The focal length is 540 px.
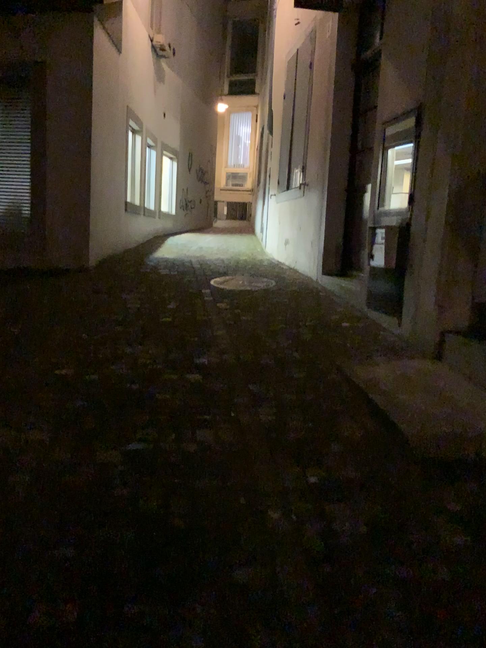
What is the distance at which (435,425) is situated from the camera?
7.60ft

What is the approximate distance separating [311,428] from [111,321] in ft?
6.91

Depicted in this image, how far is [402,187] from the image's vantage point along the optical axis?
12.7 ft

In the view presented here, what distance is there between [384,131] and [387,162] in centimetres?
28

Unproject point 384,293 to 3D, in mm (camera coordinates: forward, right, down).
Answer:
(4191, 1112, -181)

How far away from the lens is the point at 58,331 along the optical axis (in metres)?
3.76

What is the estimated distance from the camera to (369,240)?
440cm

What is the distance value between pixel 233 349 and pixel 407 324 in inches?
50.0

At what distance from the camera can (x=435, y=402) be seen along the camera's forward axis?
2.58 m

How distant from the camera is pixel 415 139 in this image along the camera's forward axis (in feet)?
12.1

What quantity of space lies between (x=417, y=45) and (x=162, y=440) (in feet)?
10.4

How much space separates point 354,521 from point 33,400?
160 centimetres

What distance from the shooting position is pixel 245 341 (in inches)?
146

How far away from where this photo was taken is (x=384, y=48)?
14.0ft

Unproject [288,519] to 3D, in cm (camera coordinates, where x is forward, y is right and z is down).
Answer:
(189, 16, 71)

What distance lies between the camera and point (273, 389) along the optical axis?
9.48ft

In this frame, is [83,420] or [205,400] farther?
[205,400]

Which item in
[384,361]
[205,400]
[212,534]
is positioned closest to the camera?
[212,534]

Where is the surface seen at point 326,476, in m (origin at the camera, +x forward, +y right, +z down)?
(2.13, 0.34, 0.63)

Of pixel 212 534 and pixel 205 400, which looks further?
pixel 205 400

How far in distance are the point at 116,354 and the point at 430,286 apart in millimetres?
2044

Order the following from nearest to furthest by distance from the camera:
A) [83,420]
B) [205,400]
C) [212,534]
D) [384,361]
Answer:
[212,534]
[83,420]
[205,400]
[384,361]
